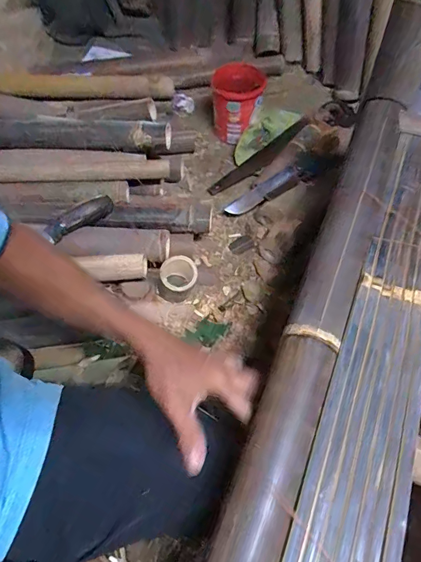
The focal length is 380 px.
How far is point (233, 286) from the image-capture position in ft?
2.80

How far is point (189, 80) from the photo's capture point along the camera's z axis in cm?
122.2

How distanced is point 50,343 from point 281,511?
558 millimetres

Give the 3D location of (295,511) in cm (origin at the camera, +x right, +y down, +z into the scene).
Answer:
(7.7, 20.9, 34.5)

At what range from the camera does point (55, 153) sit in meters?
0.86

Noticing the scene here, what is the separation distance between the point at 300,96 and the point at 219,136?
293mm

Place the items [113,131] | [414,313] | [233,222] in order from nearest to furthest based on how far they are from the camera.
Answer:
1. [414,313]
2. [113,131]
3. [233,222]

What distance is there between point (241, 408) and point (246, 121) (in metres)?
0.82

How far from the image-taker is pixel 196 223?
814 mm

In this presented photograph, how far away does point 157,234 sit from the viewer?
792 mm

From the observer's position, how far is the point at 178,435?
0.37m

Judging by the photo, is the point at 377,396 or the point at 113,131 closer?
the point at 377,396

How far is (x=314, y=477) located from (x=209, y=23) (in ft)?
4.07

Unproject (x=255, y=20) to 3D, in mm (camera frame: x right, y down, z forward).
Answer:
(143, -827, 1210)

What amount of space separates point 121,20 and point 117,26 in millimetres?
26

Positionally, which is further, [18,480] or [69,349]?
[69,349]

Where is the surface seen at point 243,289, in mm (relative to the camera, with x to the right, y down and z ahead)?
(73, 19, 848)

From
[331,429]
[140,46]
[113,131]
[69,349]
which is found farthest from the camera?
[140,46]

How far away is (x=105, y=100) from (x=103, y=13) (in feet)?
1.43

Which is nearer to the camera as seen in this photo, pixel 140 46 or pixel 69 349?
pixel 69 349

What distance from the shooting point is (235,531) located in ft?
1.13

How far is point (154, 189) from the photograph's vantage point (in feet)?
3.10

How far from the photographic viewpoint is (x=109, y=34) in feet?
4.18
